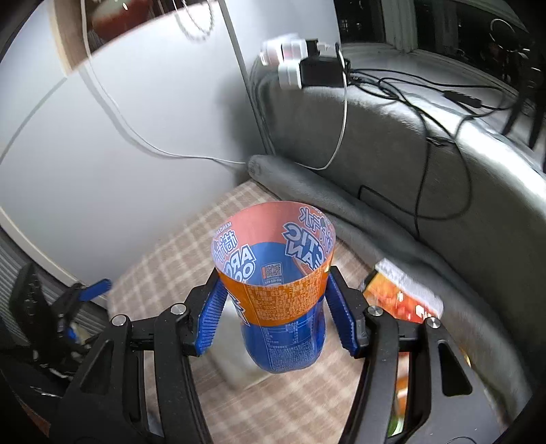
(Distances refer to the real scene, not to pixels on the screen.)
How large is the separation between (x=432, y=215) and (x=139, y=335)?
10.53 inches

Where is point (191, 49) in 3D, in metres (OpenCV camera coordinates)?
(-0.151, -0.304, 0.273)

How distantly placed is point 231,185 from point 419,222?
0.419 meters

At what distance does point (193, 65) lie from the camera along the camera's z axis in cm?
29.5

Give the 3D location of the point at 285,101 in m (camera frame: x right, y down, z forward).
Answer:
(0.018, -0.186, 0.307)

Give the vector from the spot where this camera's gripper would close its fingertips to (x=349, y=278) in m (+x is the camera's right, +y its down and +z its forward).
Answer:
(0.104, 0.050, 0.144)

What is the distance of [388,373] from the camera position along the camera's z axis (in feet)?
0.139

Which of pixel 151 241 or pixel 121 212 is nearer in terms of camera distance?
pixel 121 212

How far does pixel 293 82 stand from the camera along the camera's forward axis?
250 mm

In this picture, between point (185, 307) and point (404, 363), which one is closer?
point (185, 307)

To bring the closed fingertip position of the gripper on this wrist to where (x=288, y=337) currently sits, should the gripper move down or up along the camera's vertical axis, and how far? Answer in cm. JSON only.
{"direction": "down", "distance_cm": 2.6}

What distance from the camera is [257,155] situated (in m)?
0.414

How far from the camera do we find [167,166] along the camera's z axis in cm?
38.4

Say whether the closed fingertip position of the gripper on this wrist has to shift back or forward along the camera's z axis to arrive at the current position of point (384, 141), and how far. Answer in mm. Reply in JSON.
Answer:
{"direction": "forward", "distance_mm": 71}

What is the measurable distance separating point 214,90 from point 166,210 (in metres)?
0.281

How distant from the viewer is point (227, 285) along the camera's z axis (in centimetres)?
8.8

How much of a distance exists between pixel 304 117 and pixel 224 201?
237 millimetres

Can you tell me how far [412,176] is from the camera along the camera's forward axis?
189 mm

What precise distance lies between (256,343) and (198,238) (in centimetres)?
31.0

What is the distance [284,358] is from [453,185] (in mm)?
204

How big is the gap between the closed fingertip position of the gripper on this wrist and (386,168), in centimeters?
18.3

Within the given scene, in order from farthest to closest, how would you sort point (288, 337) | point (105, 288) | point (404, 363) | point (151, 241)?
point (151, 241) → point (105, 288) → point (404, 363) → point (288, 337)

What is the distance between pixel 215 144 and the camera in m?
0.426

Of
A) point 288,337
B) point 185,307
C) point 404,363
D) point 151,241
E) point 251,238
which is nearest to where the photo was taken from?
point 185,307

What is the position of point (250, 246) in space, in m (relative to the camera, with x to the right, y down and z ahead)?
(-0.014, 0.017, 0.116)

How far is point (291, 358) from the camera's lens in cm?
10.3

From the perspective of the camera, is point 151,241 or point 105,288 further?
point 151,241
